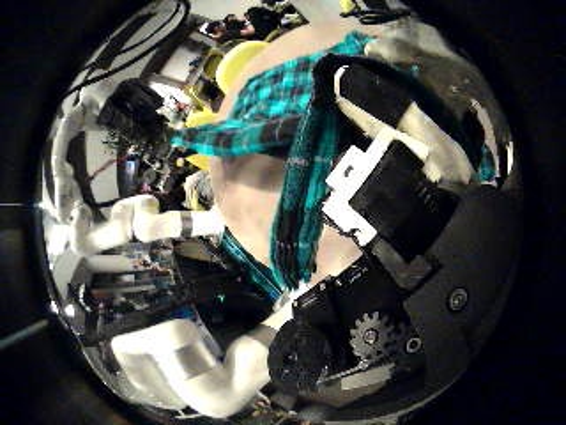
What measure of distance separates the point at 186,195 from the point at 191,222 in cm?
125.2

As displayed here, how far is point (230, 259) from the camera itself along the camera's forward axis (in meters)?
0.483

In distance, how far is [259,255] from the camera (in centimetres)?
30.2

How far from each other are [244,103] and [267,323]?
58.7 cm

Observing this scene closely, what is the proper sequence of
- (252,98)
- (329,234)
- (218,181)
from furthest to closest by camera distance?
(218,181) > (252,98) > (329,234)

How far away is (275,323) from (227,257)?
1.154ft

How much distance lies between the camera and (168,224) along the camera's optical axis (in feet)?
1.154

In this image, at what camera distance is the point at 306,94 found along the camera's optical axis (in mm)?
213

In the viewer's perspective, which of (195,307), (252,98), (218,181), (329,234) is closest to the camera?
(329,234)

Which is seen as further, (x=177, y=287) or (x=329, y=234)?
(x=177, y=287)

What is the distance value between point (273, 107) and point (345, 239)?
330 mm

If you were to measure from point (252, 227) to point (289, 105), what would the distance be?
0.973ft

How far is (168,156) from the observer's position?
227 millimetres

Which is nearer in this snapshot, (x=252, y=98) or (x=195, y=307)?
(x=195, y=307)

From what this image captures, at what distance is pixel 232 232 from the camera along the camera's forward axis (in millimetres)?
370

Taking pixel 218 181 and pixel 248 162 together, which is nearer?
pixel 248 162

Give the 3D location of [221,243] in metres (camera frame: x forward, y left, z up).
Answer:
(0.519, 0.237, -0.144)

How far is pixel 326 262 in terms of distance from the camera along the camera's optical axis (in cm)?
20.8

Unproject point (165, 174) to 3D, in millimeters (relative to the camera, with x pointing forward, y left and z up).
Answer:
(237, 257, 78)

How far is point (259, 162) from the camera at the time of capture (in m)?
0.312

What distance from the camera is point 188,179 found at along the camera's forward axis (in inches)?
56.57

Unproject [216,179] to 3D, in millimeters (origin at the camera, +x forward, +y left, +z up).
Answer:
(442, 222, 104)

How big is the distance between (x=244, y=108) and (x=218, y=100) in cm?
327.3
